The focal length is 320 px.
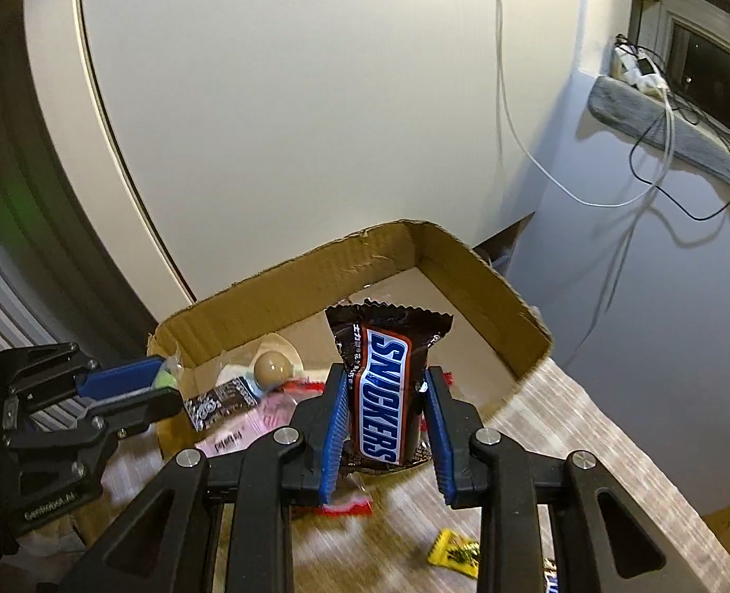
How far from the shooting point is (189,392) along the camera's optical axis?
22.9 cm

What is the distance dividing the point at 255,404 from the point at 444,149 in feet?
1.074

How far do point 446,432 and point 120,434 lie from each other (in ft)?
0.471

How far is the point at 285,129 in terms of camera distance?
0.749 feet

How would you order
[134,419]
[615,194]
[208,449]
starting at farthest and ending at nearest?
[615,194], [208,449], [134,419]

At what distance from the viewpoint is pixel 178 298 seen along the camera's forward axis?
0.846 feet

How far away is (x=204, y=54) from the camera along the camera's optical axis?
151 mm

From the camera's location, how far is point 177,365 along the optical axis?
0.152m

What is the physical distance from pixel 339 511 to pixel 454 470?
91 mm

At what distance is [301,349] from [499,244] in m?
0.572

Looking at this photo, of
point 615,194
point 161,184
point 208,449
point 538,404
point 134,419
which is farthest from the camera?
point 615,194

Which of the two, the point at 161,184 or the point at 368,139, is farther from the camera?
the point at 368,139

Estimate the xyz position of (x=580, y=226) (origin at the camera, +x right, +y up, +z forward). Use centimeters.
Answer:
(41.9, 13.7, 52.3)

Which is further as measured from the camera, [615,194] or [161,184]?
[615,194]

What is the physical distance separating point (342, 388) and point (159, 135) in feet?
0.676

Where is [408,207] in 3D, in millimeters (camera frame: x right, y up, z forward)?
(52, 107, 378)

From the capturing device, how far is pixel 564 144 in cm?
46.8

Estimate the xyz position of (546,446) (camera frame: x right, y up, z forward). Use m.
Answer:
(0.136, -0.115, 0.199)

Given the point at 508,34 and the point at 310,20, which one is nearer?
the point at 310,20

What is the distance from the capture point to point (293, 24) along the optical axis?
0.169 metres

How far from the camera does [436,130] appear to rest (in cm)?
31.8

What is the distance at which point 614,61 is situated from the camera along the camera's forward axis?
14.83 inches

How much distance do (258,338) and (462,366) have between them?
0.574 feet
